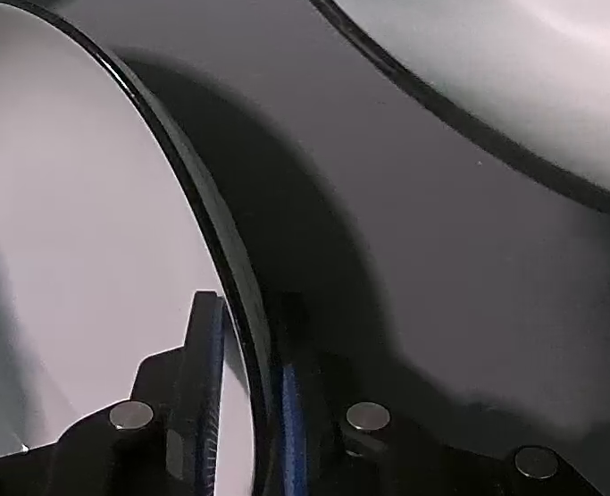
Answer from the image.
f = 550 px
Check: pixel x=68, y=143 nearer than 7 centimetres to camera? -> nope
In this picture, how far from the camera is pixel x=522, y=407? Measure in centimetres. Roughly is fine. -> about 11 centimetres
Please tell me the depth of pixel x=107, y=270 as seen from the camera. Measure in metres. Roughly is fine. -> about 0.14 metres
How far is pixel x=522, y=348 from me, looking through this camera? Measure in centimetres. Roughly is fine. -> about 11 centimetres
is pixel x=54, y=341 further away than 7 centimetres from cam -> yep
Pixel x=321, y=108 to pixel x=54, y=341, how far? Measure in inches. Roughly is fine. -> about 4 inches
